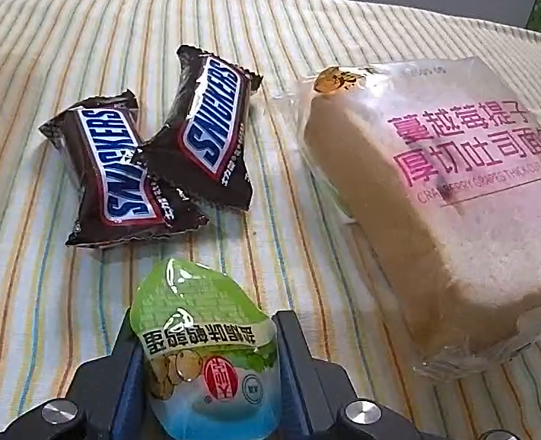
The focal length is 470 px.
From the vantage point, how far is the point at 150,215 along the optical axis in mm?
135

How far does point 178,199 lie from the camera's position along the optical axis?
142 mm

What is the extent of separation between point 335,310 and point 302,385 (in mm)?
49

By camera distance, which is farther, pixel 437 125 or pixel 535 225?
pixel 437 125

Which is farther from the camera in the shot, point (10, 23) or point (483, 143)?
point (10, 23)

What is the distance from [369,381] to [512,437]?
5.3cm

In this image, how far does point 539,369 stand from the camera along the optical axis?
0.13 metres

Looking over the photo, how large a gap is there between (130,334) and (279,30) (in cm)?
20.5

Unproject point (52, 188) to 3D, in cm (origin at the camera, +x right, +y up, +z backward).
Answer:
(-7.4, 1.1, -14.8)

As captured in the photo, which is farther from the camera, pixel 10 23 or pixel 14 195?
pixel 10 23

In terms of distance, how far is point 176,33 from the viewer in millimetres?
235

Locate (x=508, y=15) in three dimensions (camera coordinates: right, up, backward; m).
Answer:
(0.507, 0.411, -0.816)

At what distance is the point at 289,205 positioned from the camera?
0.16 metres

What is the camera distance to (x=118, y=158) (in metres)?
0.14

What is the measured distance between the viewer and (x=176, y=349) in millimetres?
96

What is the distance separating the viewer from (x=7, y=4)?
24.0cm

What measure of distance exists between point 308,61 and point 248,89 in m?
0.07

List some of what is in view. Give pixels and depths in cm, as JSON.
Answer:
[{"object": "wrapped toast loaf", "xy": [457, 201], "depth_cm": 12.4}, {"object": "green jelly cup", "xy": [206, 365], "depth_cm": 9.4}]
